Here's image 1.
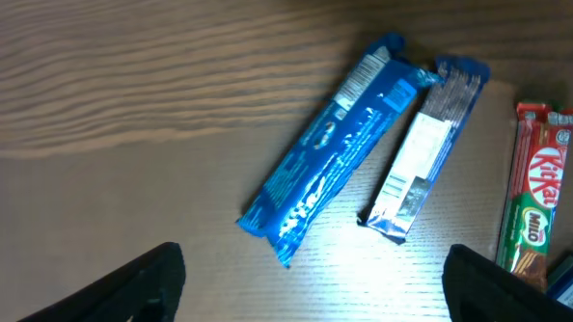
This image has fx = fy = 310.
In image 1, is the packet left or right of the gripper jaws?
right

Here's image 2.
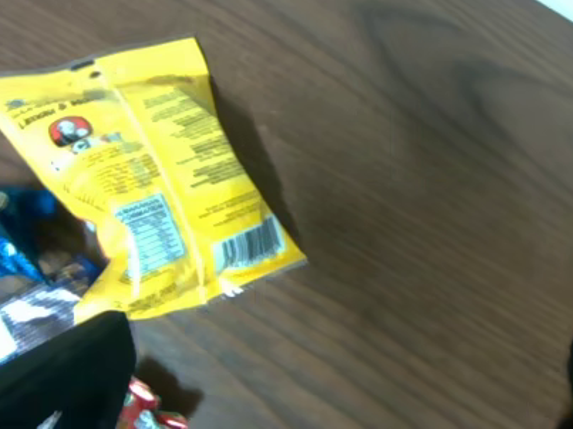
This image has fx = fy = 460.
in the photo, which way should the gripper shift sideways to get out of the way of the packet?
right

